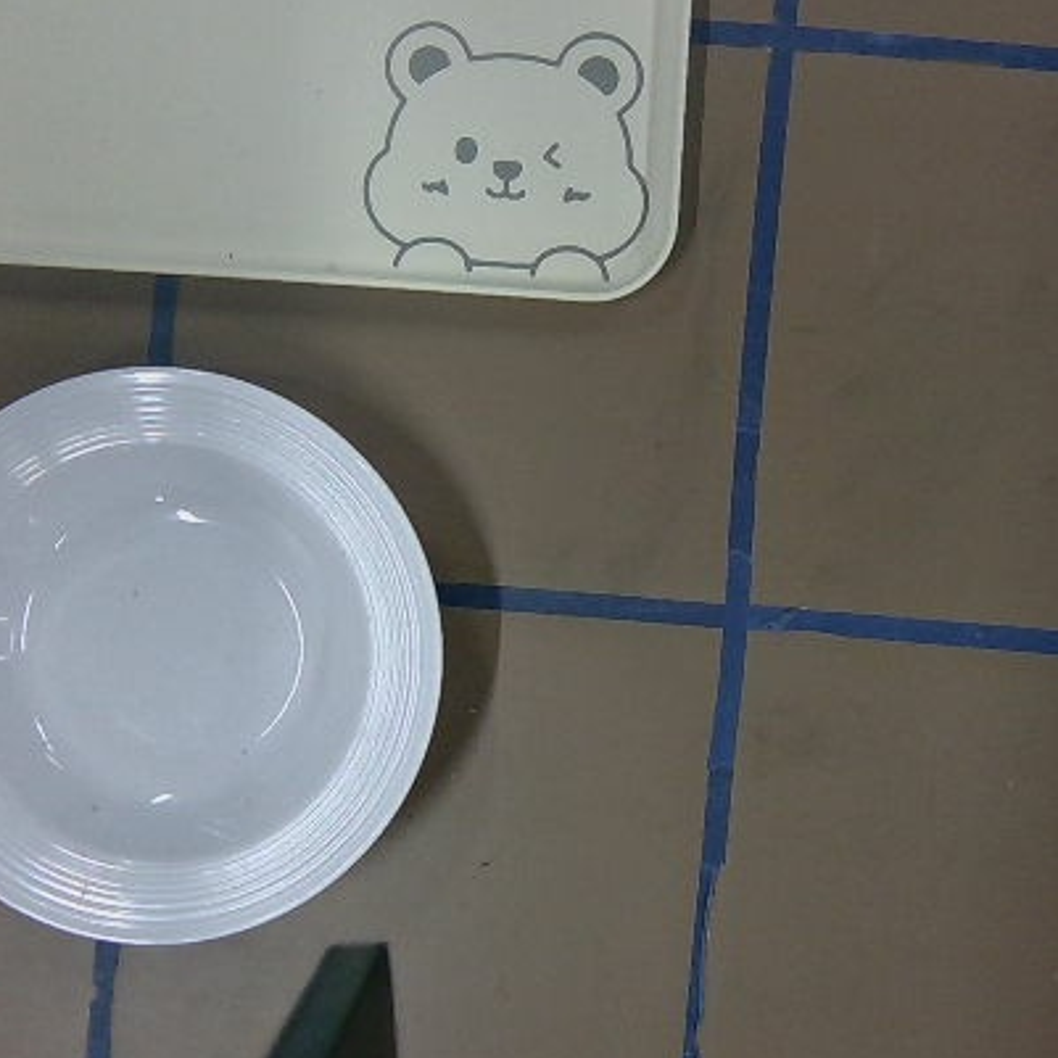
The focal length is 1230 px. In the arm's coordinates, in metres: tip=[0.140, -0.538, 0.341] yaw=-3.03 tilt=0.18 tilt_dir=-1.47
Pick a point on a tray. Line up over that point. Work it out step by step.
Tray: pixel (412, 88)
Spot straight below the gripper: (701, 718)
Gap right in the image: about -0.111 m
Gap up in the image: about 0.260 m
Image right, in the arm's axes = (cos(yaw), sin(yaw)) = (cos(-3.03), sin(-3.03)) = (-0.994, -0.111)
Image up, in the arm's axes = (-sin(yaw), cos(yaw)) = (0.111, -0.994)
Move = gap right * image right + gap up * image up = -0.111 * (-0.994, -0.111) + 0.260 * (0.111, -0.994) = (0.139, -0.246) m
New position = tip + move = (0.140, -0.538) + (0.139, -0.246) = (0.279, -0.784) m
Distance to move = sqrt(0.139^2 + (-0.246)^2) = 0.283 m
Lined up to begin with (within 0.02 m)? 0.283 >= 0.02, so no
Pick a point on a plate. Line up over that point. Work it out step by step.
Plate: pixel (154, 626)
Spot straight below the gripper: (701, 718)
Gap right in the image: about -0.222 m
Gap up in the image: about 0.043 m
Image right, in the arm's axes = (cos(yaw), sin(yaw)) = (cos(-3.03), sin(-3.03)) = (-0.994, -0.111)
Image up, in the arm's axes = (-sin(yaw), cos(yaw)) = (0.111, -0.994)
Move = gap right * image right + gap up * image up = -0.222 * (-0.994, -0.111) + 0.043 * (0.111, -0.994) = (0.225, -0.018) m
New position = tip + move = (0.140, -0.538) + (0.225, -0.018) = (0.365, -0.556) m
Distance to move = sqrt(0.225^2 + (-0.018)^2) = 0.226 m
Lined up to begin with (within 0.02 m)? 0.226 >= 0.02, so no
